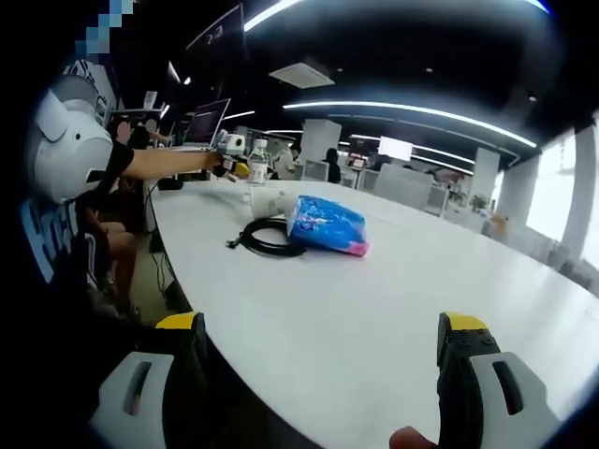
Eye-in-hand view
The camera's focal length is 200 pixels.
How far does the blue plastic packet at <319, 222> sit from the paper cup at <271, 201>?
=> 0.111 metres
Give the true size of the blue plastic packet at <319, 222> along its longest axis.
=> 0.132 metres
Depth reading at the blue plastic packet at <319, 222>?
=> 0.323 metres
